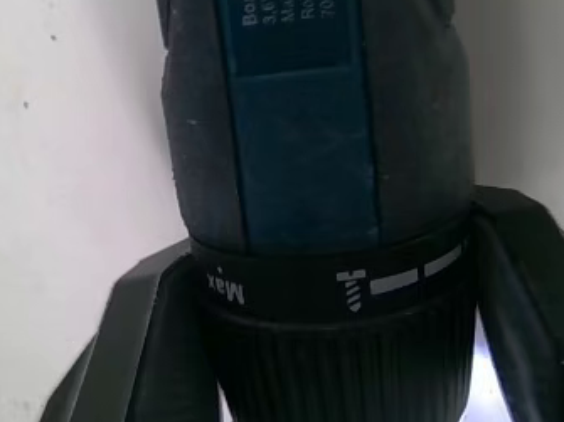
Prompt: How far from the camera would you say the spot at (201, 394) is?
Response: 8.5 cm

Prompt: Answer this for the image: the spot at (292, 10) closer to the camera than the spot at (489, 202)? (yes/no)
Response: yes

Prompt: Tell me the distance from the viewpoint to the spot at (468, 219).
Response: 8.2 cm

